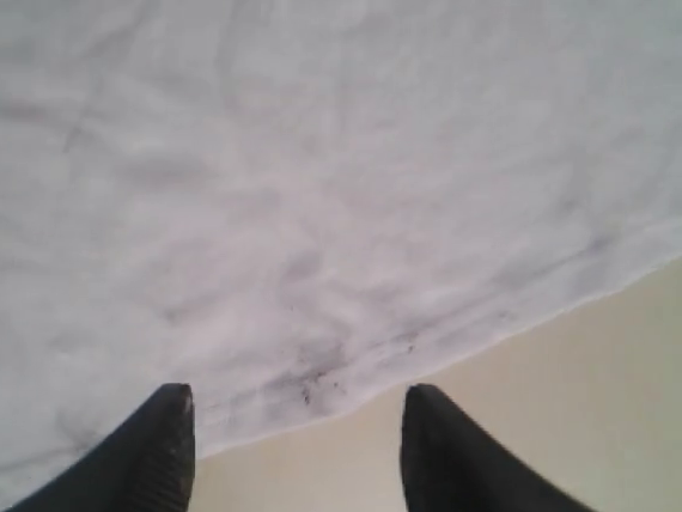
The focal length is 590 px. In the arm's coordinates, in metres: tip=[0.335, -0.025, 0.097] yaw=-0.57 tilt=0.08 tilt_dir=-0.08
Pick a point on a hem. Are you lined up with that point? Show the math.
Hem: pixel (395, 354)
Going straight down, the gripper lands at: (274, 244)
Gap right in the picture ~ 0.054 m
Gap up in the picture ~ -0.049 m
Picture right, in the arm's axes = (cos(yaw), sin(yaw)) = (cos(-0.57), sin(-0.57)) = (0.842, -0.540)
Picture up, in the arm's axes = (-sin(yaw), cos(yaw)) = (0.540, 0.842)
Move = gap right * picture right + gap up * picture up = 0.054 * (0.842, -0.540) + (-0.049) * (0.540, 0.842) = (0.019, -0.070) m
Goal = tip + move = (0.335, -0.025) + (0.019, -0.070) = (0.354, -0.095) m
Distance to move = sqrt(0.019**2 + (-0.070)**2) = 0.073 m
Lined up (within 0.02 m)? 0.073 >= 0.02, so no
